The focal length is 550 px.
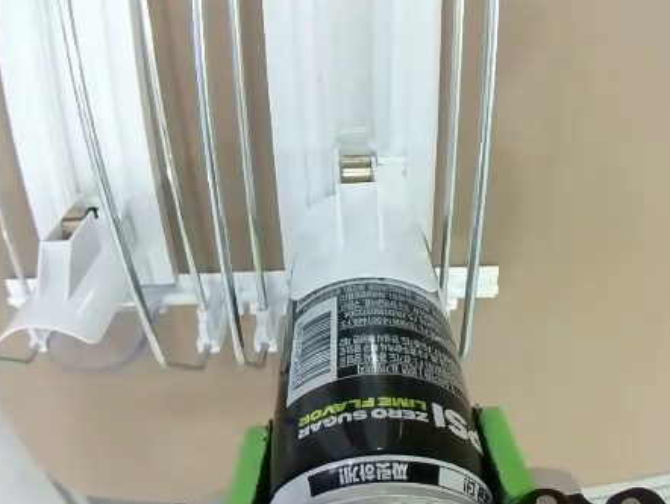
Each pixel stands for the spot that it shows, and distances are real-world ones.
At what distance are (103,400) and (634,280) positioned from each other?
30.5cm

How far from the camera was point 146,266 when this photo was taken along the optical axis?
24.8 centimetres

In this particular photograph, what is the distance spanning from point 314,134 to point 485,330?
0.13 m

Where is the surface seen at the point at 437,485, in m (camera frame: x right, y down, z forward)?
(0.020, 0.047, 0.103)

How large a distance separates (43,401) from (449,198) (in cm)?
27.1

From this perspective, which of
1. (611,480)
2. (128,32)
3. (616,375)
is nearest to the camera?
(128,32)

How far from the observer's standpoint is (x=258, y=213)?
0.24m

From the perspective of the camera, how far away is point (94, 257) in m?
0.22

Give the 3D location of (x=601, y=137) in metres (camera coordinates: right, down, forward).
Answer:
(0.115, -0.051, 0.217)

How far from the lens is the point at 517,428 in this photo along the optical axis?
0.31 metres

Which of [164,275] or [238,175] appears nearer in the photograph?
[238,175]

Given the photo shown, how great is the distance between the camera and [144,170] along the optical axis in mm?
225

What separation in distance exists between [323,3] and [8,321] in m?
0.24

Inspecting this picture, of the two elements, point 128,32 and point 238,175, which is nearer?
point 128,32

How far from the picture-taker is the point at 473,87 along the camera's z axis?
0.21 m

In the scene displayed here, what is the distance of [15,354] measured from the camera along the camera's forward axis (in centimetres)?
28.7

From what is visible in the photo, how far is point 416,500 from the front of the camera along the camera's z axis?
0.10 meters

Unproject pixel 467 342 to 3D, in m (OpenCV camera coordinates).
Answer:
(0.066, 0.045, 0.268)

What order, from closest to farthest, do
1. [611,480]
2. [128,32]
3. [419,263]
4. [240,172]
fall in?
[419,263]
[128,32]
[240,172]
[611,480]

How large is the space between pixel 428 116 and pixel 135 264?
0.484ft

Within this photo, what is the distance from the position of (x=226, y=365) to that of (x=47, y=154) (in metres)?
0.14

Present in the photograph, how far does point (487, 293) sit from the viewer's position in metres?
0.26
